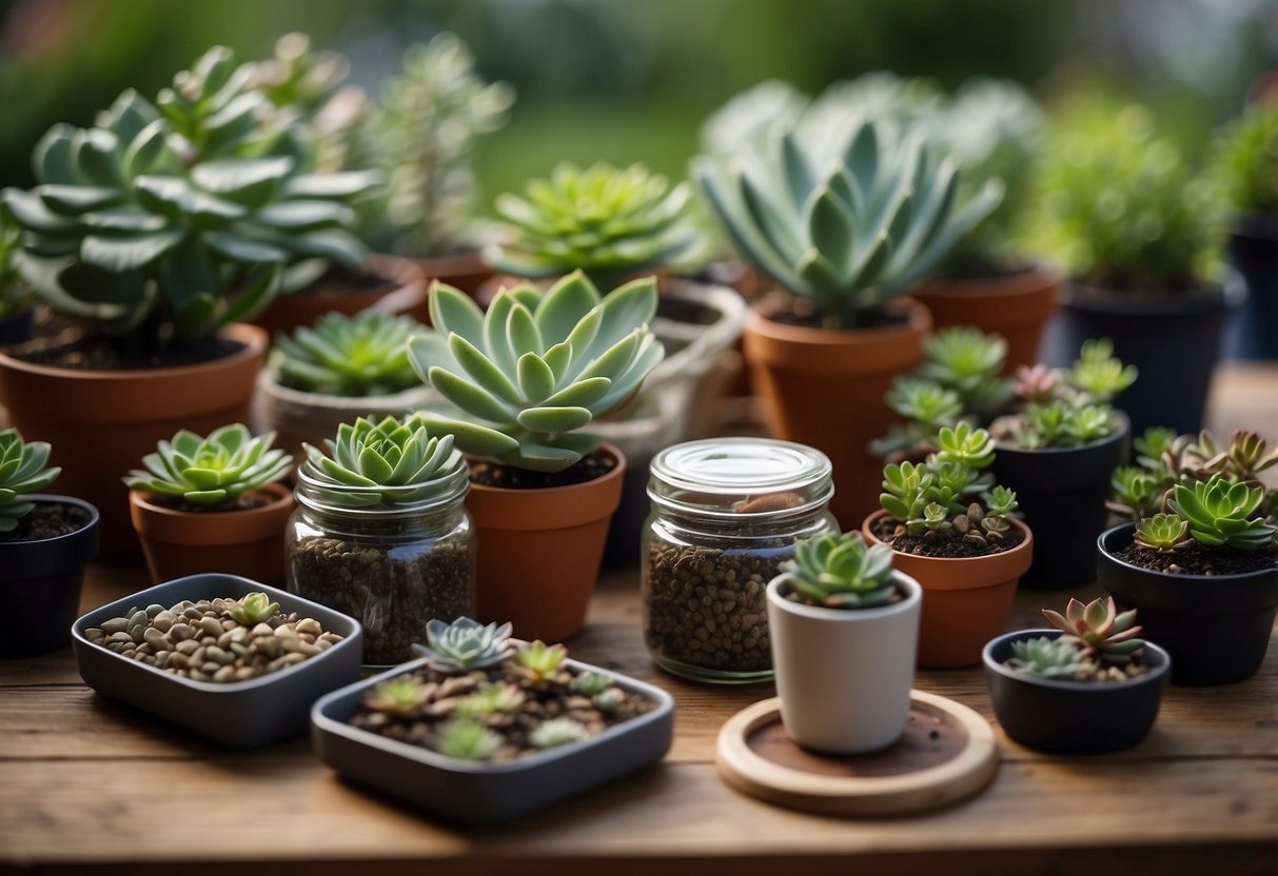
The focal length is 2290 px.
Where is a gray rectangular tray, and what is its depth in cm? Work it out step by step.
Location: (487, 779)
Edges: (321, 759), (669, 749)
Apparent size = sqrt((669 - 321)**2 + (759 - 749)**2) = 348 px
Physical size ~ 14.5 cm
Distance from the camera = focal length * physical size / apparent size = 2290 * 14.5 / 348 = 95.4 cm
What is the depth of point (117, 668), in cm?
103.9
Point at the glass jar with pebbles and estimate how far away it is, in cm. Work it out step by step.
Location: (385, 533)
Edges: (375, 423), (395, 663)
Apparent size = sqrt((395 - 375)**2 + (663 - 423)**2) = 241 px
Physical size ~ 11.3 cm
Distance from the camera = focal length * physical size / apparent size = 2290 * 11.3 / 241 = 107.4 cm
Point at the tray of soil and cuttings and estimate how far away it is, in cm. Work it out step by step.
Location: (490, 725)
Edges: (313, 731), (671, 720)
Apparent size = sqrt((671 - 313)**2 + (731 - 720)**2) = 358 px
Physical size ~ 15.3 cm
Distance from the camera = focal length * physical size / apparent size = 2290 * 15.3 / 358 = 97.9 cm
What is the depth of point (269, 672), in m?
1.022
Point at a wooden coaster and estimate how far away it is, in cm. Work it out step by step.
Location: (862, 780)
Edges: (719, 765), (997, 760)
Apparent size = sqrt((997 - 719)**2 + (765 - 760)**2) = 278 px
Physical size ~ 12.0 cm
Distance from the camera = focal length * physical size / apparent size = 2290 * 12.0 / 278 = 98.8 cm
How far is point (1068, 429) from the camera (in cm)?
116.6
